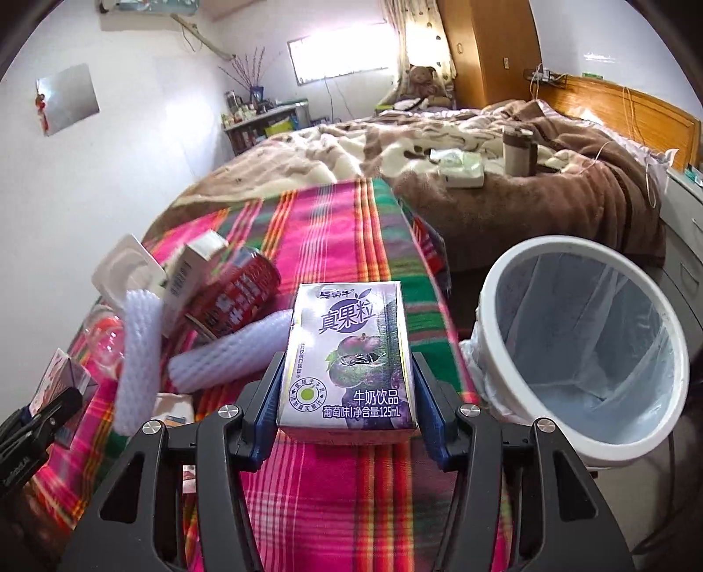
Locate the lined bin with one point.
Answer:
(585, 352)

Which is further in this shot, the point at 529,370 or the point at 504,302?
the point at 529,370

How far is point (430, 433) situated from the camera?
7.8cm

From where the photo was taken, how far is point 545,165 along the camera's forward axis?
21.46 inches

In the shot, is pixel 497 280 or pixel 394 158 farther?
pixel 394 158

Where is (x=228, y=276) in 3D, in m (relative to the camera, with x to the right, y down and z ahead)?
(-0.096, -0.013, 0.209)

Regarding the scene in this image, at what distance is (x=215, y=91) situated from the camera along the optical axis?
1.707m

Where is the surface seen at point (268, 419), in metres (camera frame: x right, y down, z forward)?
(-0.025, 0.042, 0.080)

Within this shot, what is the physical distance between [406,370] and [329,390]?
29mm

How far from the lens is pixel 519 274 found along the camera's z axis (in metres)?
0.234

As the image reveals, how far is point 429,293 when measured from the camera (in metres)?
0.217

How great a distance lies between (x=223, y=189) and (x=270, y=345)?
691 mm

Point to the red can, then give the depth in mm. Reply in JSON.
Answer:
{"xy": [237, 295], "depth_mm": 207}

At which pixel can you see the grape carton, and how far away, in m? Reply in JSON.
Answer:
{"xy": [349, 357], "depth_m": 0.100}

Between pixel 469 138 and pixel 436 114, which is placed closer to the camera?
pixel 469 138

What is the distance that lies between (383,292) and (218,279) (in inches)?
5.90

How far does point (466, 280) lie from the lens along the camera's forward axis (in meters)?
0.545

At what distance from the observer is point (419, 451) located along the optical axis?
12.7cm

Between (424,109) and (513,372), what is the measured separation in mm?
2303

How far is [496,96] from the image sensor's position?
128.0cm
